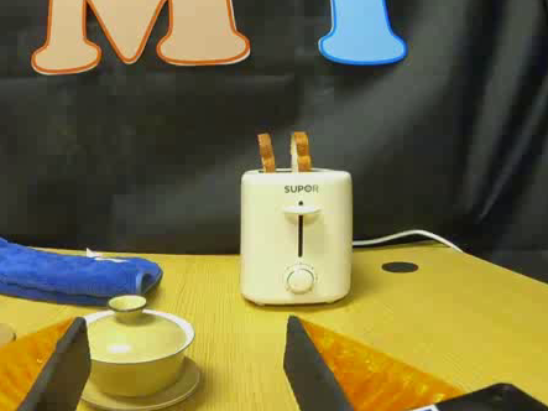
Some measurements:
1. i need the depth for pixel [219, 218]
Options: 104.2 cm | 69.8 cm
69.8 cm
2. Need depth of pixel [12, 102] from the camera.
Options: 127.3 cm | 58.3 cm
58.3 cm
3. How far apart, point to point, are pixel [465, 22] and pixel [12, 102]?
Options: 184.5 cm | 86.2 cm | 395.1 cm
86.2 cm
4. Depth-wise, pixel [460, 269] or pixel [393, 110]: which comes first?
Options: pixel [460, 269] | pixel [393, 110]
pixel [460, 269]
